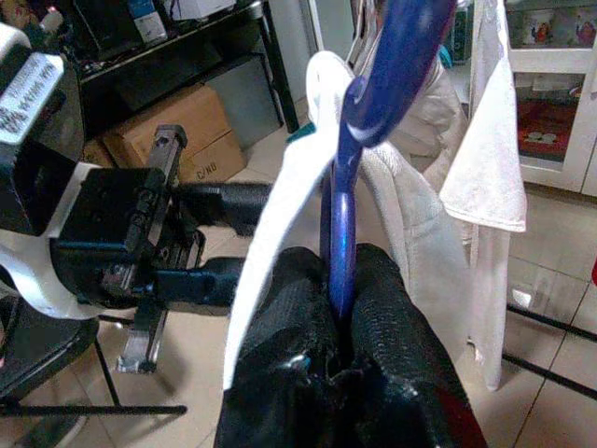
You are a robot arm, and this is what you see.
1. Estimate the camera's range to pixel (63, 122).
I'd estimate 118 mm.
2. Tell me how far it is between pixel (264, 249) and pixel (63, 122).
It's about 89 mm.
3. I'm wondering how far pixel (30, 299) is from pixel (314, 323).
They're about 134 mm apart.
4. Of pixel (264, 249) and pixel (30, 299), which is a longer way from the camera?
Pixel (30, 299) sits farther back.
